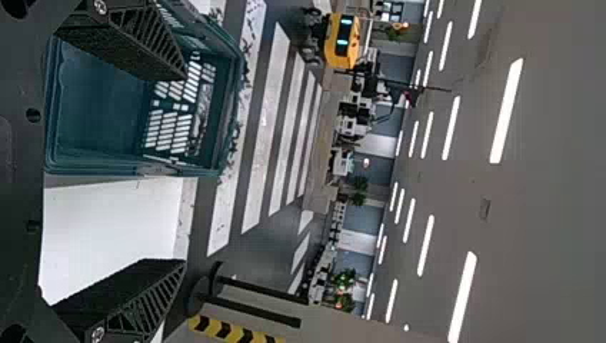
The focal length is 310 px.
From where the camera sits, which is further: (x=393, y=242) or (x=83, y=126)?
(x=393, y=242)

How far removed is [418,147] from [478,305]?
21.733 ft

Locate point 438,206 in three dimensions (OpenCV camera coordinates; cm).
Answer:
(262.6, 71.1, 601.7)

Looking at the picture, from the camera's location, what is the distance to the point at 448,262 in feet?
15.808

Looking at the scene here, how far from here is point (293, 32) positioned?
3.781 meters

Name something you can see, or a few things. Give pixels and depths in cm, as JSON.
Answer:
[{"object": "crate", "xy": [93, 106], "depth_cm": 42.7}]

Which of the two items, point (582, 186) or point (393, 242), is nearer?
point (582, 186)

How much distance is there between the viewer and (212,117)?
1.597 feet

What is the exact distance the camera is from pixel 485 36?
16.840 feet

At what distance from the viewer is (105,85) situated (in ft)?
1.445

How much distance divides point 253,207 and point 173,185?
296.2 centimetres

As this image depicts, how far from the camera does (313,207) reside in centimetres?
695.3

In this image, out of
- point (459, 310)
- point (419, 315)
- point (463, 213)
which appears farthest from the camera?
point (419, 315)

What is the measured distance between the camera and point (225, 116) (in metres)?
0.488

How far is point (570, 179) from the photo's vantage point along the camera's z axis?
7.792ft

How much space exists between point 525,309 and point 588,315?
69.7 centimetres

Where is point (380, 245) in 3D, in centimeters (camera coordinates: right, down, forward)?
(338.9, 327.8, 1350.4)

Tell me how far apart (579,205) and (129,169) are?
2918 mm
